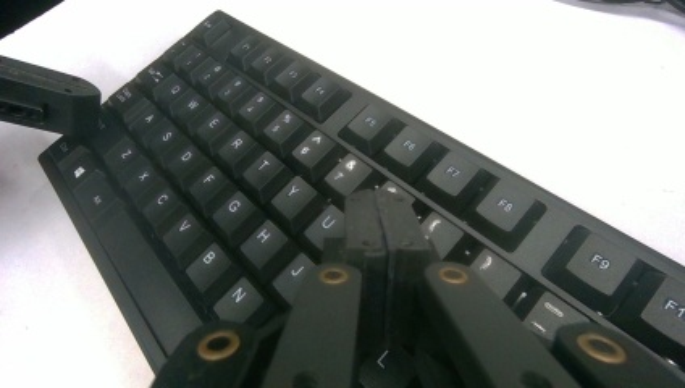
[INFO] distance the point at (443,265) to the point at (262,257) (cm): 6.8
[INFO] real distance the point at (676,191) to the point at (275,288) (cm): 13.7
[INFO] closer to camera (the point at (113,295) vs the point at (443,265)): point at (443,265)
